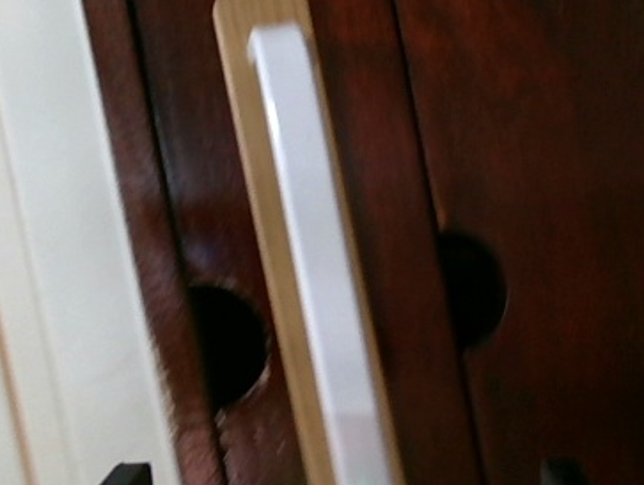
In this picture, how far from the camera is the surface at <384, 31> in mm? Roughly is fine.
216 millimeters

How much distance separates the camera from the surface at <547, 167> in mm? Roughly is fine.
224 millimeters

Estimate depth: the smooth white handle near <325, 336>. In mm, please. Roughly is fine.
188 millimeters

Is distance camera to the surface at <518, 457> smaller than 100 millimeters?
no

